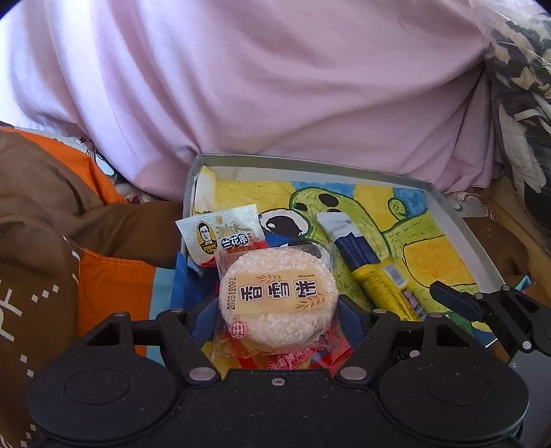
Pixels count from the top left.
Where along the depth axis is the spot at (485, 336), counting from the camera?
17.7 cm
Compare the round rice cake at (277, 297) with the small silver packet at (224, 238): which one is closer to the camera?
The round rice cake
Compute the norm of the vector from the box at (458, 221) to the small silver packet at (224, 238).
31.9 cm
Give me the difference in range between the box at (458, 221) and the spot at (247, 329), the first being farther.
18.0 cm
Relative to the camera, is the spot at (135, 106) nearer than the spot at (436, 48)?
Yes
